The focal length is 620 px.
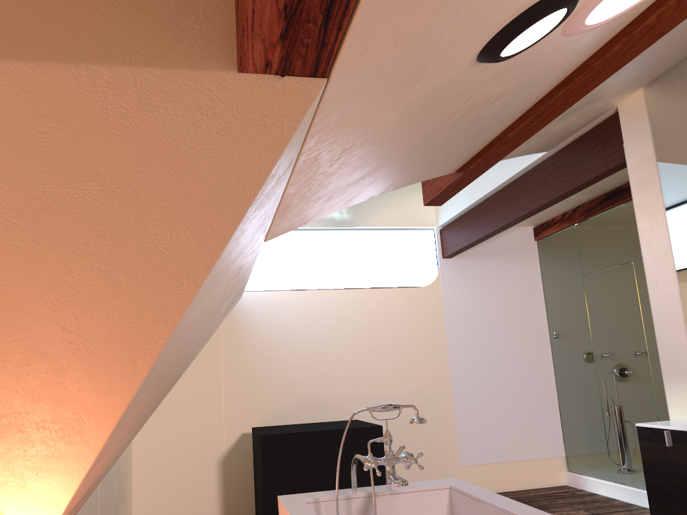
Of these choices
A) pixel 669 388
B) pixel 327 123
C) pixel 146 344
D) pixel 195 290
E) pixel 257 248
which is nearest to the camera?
pixel 327 123

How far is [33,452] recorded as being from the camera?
1609mm

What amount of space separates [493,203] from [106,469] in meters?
3.48

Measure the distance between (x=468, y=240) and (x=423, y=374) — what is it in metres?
1.32

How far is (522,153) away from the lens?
3.63 metres

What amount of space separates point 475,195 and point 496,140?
8.82ft

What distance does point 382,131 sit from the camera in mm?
1440

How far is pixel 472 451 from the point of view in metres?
5.64

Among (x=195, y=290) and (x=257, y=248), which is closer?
(x=195, y=290)

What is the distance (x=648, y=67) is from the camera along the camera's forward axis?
9.00 ft

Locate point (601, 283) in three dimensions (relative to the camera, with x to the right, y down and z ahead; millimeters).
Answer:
(2188, 223, 5228)

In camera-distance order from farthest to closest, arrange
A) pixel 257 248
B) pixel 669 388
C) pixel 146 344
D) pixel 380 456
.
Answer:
pixel 380 456, pixel 669 388, pixel 257 248, pixel 146 344

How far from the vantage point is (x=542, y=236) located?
6.11 meters

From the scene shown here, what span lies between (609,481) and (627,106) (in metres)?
3.35

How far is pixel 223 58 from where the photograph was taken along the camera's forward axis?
87 cm

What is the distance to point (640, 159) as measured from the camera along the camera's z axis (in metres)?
3.25

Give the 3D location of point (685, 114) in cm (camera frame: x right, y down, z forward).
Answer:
(162, -67, 294)

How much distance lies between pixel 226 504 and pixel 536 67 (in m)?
4.53

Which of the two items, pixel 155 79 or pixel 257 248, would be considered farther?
pixel 257 248

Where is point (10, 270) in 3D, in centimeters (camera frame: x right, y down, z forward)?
(-58, 2, 108)

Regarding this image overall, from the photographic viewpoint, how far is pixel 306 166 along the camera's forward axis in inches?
51.8

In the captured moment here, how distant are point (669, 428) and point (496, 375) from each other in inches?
131

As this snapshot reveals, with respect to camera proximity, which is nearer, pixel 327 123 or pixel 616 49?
pixel 327 123
